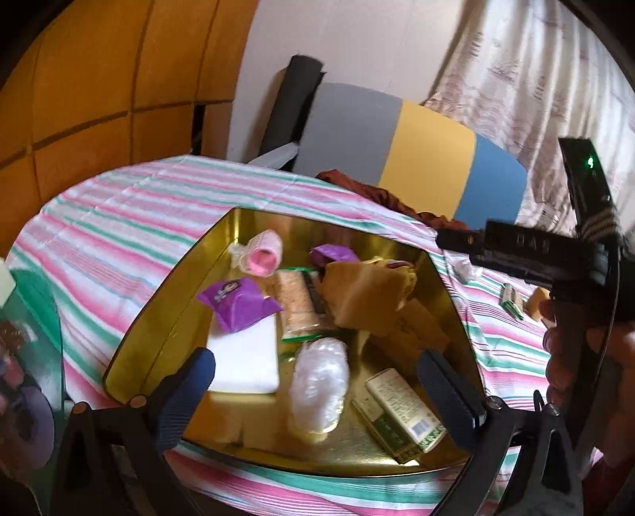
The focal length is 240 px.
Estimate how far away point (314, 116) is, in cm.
89.2
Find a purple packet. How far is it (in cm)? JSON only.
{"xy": [238, 304], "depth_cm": 17.4}
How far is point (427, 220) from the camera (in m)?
0.56
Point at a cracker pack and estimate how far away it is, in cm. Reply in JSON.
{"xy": [295, 304], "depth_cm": 23.1}
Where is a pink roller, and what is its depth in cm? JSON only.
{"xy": [264, 258], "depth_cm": 25.5}
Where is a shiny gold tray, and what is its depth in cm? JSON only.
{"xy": [151, 321], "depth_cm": 15.7}
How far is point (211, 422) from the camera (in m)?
0.15
